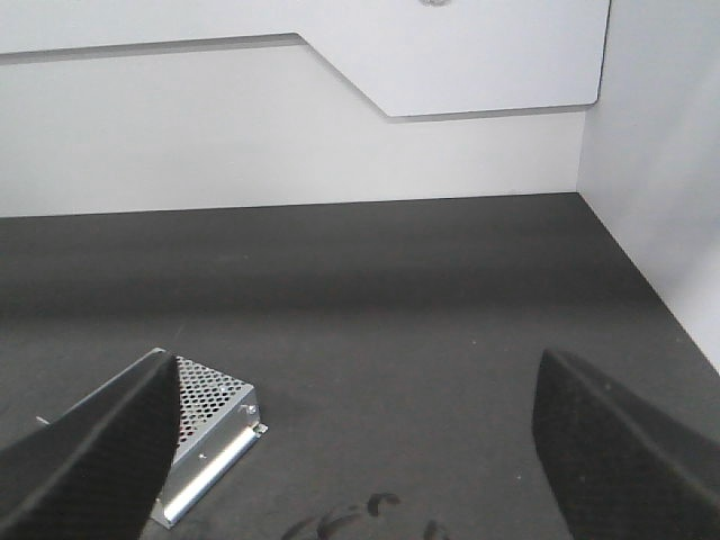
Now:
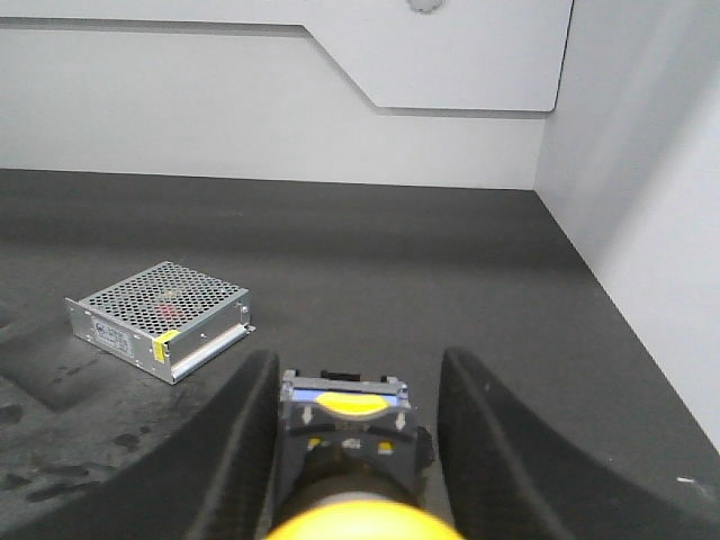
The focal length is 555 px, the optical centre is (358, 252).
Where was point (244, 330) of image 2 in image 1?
[254, 434]
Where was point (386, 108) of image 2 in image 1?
[400, 117]
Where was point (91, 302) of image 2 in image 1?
hidden
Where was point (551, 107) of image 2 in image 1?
[594, 99]
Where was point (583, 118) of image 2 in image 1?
[637, 114]
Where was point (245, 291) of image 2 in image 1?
[250, 388]
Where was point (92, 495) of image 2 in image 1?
on the gripper
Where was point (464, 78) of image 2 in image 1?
[487, 74]
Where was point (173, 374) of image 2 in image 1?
[168, 515]
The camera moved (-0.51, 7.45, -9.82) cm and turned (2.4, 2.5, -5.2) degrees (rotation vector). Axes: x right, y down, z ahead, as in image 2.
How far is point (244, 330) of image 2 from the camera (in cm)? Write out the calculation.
In image 1: (254, 434)
Lens distortion: small
Corrected for the turn = (254, 434) rotated by (-2.4, -2.5, 5.2) degrees = (209, 450)
Shift in y = 450 - 330 = 120 px
Pixels from centre = 450 - 252 = 198 px
Depth = (focal length * move down - pixels from centre * move ahead) / shift = (555 * 7.45 - 198 * (-9.82)) / 120 = (4134.75 - (-1944.36)) / 120 = 6079.11 / 120 = 50.7 cm
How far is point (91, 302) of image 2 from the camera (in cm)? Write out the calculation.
In image 1: hidden, so can't triangulate
Depth by eye ≈ 48.1 cm
